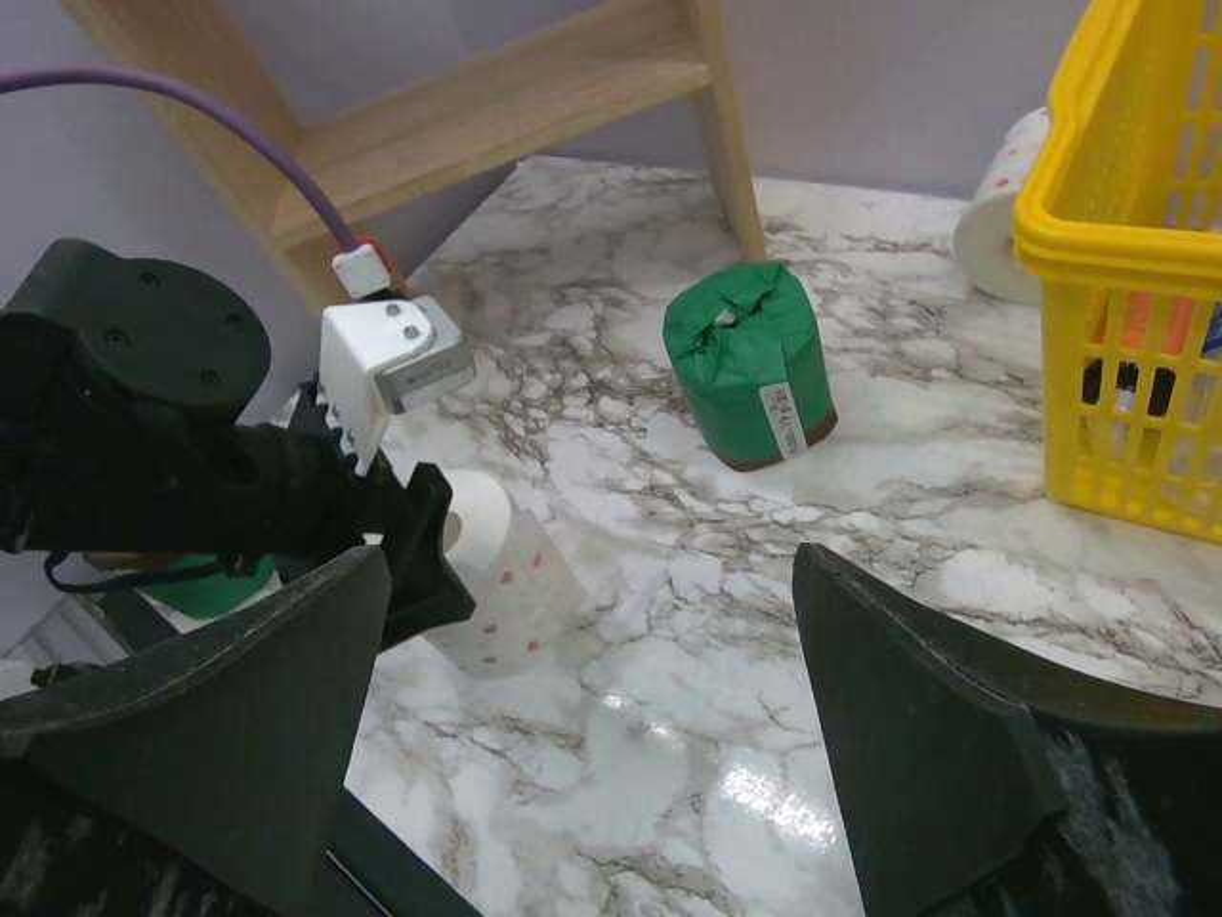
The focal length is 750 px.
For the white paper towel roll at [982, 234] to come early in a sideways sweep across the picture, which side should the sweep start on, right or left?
right

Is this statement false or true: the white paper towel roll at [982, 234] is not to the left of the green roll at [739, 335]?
true

